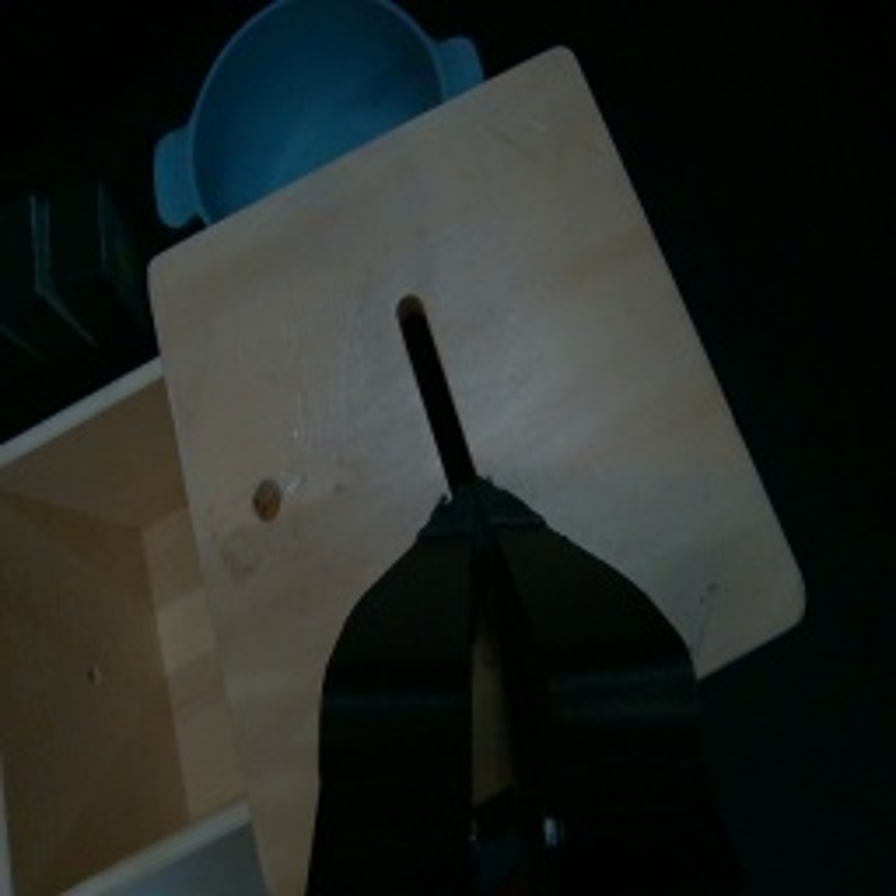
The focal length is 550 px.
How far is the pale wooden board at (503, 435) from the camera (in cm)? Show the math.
Physical size ≈ 14.5 cm
Edges: (203, 569), (699, 349)
Apparent size = √((699 - 203)² + (569 - 349)²) = 543 px
Distance = focal length × physical size / apparent size = 550 × 14.5 / 543 = 14.7 cm
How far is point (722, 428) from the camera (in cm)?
14.6
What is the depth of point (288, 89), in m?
0.281
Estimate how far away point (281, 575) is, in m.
0.151
